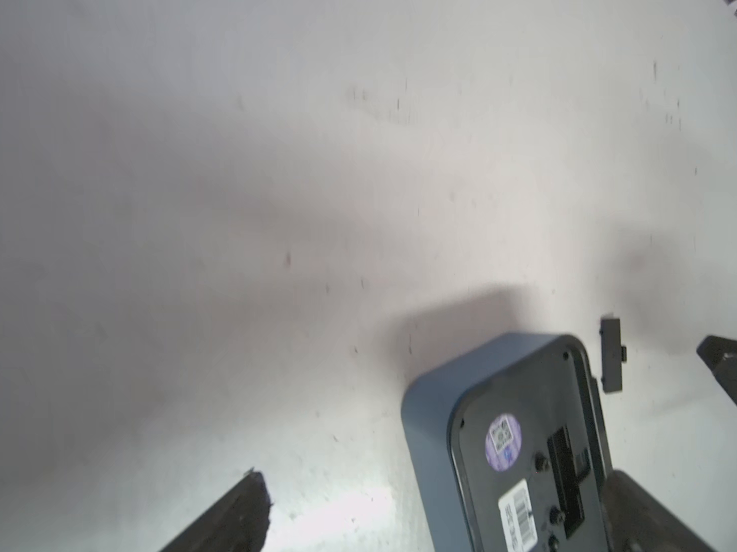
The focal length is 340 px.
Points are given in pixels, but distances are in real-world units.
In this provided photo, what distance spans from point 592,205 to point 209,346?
11.25 inches

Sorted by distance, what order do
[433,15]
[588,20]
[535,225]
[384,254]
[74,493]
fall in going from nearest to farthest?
[74,493] → [384,254] → [433,15] → [535,225] → [588,20]

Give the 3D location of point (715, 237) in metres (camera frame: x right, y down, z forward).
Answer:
(0.435, -0.046, 0.380)

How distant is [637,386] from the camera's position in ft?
0.91

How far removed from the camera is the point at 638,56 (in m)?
0.31

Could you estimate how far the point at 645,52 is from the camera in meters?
0.32

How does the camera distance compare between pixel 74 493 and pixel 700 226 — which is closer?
pixel 74 493

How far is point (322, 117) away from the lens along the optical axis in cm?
16.2

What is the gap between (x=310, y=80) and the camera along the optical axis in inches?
6.31

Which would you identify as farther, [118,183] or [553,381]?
[553,381]

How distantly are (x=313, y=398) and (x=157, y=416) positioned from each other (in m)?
0.06

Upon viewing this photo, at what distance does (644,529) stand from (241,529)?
3.53 inches

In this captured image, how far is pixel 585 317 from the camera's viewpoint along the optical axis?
0.25 metres

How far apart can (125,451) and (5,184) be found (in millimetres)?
88

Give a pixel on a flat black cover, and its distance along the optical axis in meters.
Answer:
(612,356), 0.255 meters

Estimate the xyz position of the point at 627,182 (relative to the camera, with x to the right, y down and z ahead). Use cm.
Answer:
(23.7, -8.0, 28.6)

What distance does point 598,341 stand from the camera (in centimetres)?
25.3

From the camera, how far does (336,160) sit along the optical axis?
0.536 feet
